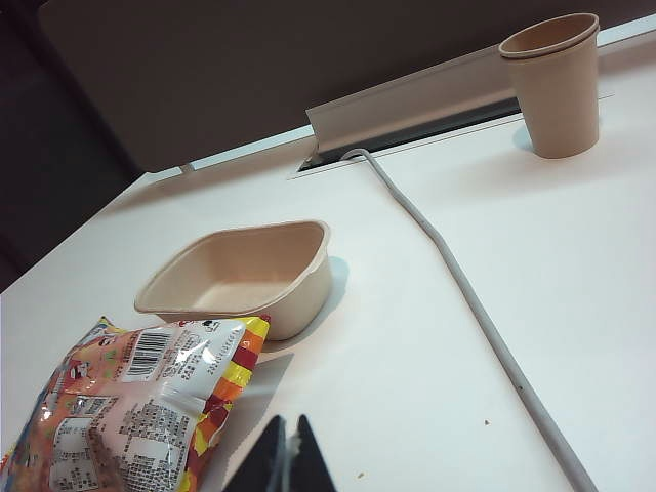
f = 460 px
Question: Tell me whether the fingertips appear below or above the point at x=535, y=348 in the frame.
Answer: Below

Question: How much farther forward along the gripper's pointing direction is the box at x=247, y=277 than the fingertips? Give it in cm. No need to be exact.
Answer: Around 30 cm

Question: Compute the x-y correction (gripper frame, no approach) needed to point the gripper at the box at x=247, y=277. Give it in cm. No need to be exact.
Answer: Left: 8 cm / down: 18 cm

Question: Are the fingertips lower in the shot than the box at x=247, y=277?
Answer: Yes

